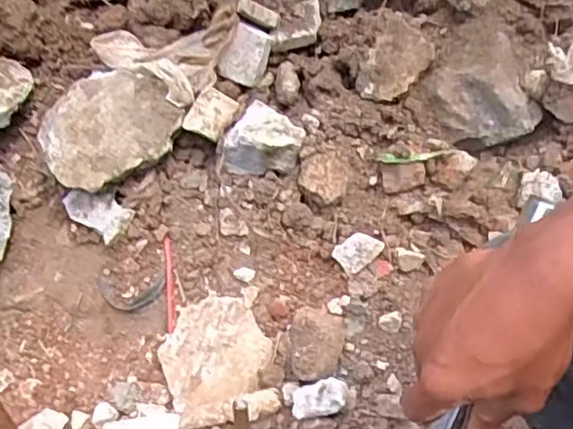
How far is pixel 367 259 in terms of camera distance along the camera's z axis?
2.744 feet

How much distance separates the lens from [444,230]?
32.15 inches

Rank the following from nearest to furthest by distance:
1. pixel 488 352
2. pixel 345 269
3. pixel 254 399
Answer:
pixel 488 352 → pixel 254 399 → pixel 345 269

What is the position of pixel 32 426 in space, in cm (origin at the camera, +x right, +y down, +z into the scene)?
(-34.4, 28.7, 80.3)

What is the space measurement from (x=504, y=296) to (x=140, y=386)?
0.62 meters

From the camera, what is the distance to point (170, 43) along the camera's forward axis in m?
0.88

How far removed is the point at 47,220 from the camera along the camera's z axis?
2.921 ft

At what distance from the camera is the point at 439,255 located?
80.6 cm

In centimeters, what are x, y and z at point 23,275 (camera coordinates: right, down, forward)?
(-39.0, 9.0, 88.0)

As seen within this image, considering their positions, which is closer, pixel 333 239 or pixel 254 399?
pixel 254 399

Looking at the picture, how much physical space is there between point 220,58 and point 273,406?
0.51 m

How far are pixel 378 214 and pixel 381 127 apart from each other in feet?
0.41

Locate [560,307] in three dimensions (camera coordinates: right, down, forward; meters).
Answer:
(0.149, 0.050, 0.322)

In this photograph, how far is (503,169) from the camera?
2.731ft

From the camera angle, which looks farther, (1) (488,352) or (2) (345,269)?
(2) (345,269)

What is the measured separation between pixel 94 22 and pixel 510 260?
2.550 feet

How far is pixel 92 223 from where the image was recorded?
0.85 m

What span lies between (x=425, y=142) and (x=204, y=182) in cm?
32.8

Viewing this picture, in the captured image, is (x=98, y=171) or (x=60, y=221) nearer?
(x=98, y=171)

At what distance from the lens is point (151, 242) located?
0.86 metres

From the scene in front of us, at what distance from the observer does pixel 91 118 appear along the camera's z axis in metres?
0.82

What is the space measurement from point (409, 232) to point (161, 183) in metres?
0.37

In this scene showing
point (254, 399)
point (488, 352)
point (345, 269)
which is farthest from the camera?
point (345, 269)
